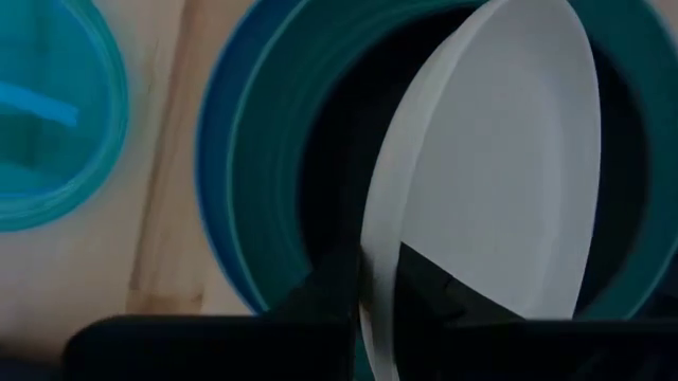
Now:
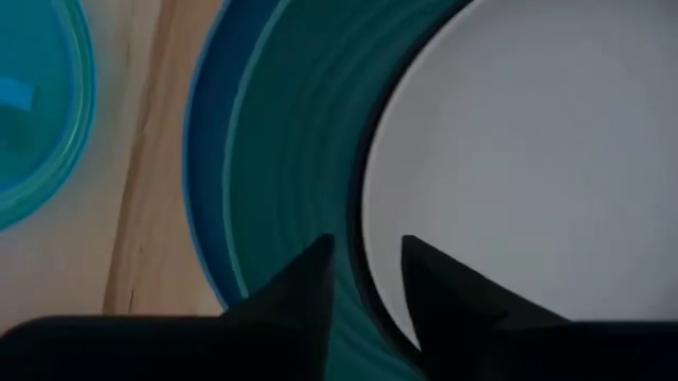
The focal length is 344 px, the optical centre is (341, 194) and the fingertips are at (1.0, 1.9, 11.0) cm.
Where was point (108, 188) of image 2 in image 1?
[134, 189]
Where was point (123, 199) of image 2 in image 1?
[146, 197]
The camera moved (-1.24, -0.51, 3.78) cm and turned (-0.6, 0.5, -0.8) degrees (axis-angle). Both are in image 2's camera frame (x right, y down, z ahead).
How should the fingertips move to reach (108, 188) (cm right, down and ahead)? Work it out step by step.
Same point in image 1: (134, 189)
Lens distortion: small
Corrected for the turn = (134, 189) rotated by (0.6, -0.5, 0.8) degrees = (130, 182)
Shift in x = 130 − 108 = 22 px
Pixels from centre = 130 − 341 = -211 px
Depth = (focal length × move right − pixels from centre × move ahead) / shift = (344 × (-1.24) − (-211) × 3.78) / 22 = (-426.56 − (-797.58)) / 22 = 371.02 / 22 = 16.9 cm
Right of the camera ≈ -11.6 cm
Down from the camera ≈ -0.3 cm
Offset = (right, down, depth) − fingertips = (-11.6, -0.3, 16.9) − (1.0, 1.9, 11.0) = (-12.6, -2.2, 5.9) cm
Between the fingers? no
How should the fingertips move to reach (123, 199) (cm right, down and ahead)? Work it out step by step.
Same point in image 1: (146, 197)
Lens distortion: small
Corrected for the turn = (146, 197) rotated by (0.6, -0.5, 0.8) degrees = (142, 191)
Shift in x = 142 − 123 = 19 px
Pixels from centre = 142 − 341 = -199 px
Depth = (focal length × move right − pixels from centre × move ahead) / shift = (344 × (-1.24) − (-199) × 3.78) / 19 = (-426.56 − (-752.22)) / 19 = 325.66 / 19 = 17.1 cm
Right of the camera ≈ -11.0 cm
Down from the camera ≈ 0.3 cm
Offset = (right, down, depth) − fingertips = (-11.0, 0.3, 17.1) − (1.0, 1.9, 11.0) = (-12.0, -1.6, 6.1) cm
Between the fingers? no
